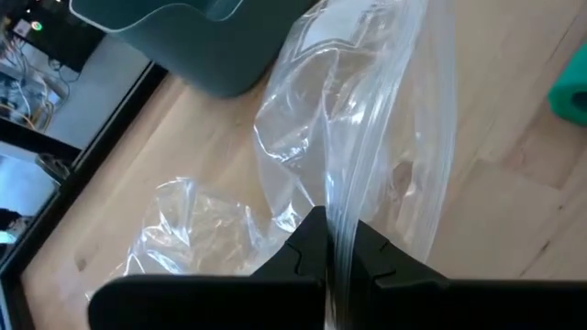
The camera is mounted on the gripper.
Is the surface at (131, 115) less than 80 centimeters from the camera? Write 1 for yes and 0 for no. 1
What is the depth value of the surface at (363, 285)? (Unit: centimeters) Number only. 6.4
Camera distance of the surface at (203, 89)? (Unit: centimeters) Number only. 29.2
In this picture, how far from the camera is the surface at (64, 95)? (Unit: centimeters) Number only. 254.4
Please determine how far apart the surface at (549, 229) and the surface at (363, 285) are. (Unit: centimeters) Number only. 15.9
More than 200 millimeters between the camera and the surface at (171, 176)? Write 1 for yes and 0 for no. 1
